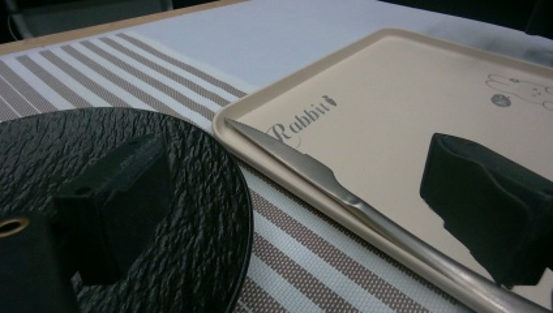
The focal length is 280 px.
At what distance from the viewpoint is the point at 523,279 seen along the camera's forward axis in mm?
64

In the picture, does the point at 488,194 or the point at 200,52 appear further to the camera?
the point at 200,52

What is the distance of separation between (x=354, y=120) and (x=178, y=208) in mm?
171

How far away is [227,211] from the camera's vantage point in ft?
0.49

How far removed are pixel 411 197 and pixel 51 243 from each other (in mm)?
192

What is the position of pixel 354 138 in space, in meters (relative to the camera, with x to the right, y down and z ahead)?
(0.064, -0.015, 0.236)

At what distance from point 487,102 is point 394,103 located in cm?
11.1

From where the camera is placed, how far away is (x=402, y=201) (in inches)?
7.36

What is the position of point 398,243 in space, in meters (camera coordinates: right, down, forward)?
(0.069, 0.049, 0.160)

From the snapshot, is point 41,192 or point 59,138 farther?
point 59,138

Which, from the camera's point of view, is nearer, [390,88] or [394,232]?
[394,232]

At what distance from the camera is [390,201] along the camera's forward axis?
0.19m

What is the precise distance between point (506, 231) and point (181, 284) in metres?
0.12

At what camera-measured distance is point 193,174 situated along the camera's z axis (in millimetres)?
173

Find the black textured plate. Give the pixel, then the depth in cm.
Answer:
(201, 208), 15.6 cm

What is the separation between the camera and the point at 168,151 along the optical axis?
0.613ft

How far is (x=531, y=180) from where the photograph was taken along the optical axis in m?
0.07

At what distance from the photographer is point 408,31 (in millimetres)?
432
